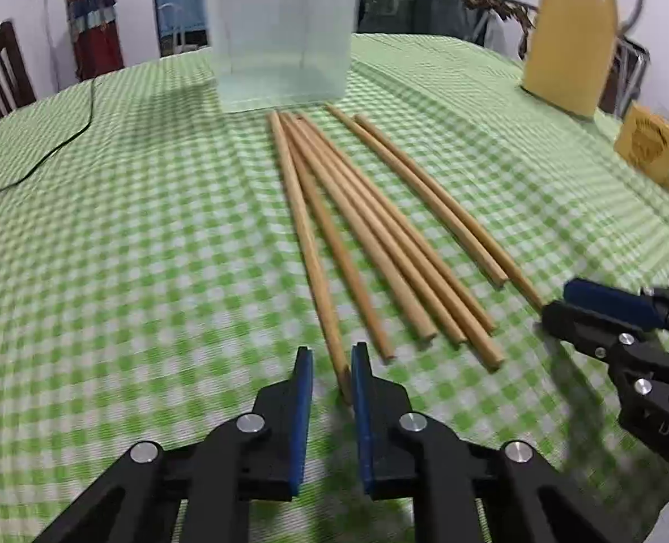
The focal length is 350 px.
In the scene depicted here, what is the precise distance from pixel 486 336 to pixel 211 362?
11.5cm

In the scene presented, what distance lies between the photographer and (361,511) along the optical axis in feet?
0.31

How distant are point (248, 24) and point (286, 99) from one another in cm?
8.5

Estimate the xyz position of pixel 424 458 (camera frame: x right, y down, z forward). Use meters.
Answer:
(0.019, 0.040, 0.066)

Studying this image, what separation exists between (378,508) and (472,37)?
291.9 cm

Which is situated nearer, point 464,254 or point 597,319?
point 597,319

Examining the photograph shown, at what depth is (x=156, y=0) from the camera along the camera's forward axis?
121.2 cm

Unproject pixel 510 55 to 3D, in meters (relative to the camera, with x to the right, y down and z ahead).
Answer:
(1.394, -1.693, 2.097)

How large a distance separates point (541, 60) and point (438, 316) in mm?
500

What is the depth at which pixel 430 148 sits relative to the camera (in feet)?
0.85

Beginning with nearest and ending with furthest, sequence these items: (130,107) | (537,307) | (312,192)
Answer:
(537,307)
(312,192)
(130,107)

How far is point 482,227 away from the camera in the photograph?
7.68 inches

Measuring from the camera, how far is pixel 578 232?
18.3cm

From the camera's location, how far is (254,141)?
249mm

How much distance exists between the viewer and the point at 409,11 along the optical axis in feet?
6.24

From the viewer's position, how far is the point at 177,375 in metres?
0.12

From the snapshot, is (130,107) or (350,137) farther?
(130,107)

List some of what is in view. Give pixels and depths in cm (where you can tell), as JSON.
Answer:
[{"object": "yellow jug", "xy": [574, 41], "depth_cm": 32.9}, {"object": "clear tub", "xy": [282, 19]}, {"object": "wooden sticks", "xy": [390, 234], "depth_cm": 17.8}]
